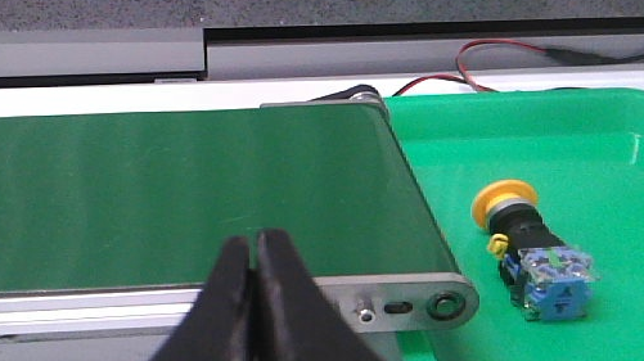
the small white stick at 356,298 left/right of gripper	Small white stick not visible.
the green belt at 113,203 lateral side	Left.
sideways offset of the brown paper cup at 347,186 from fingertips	No brown paper cup visible.
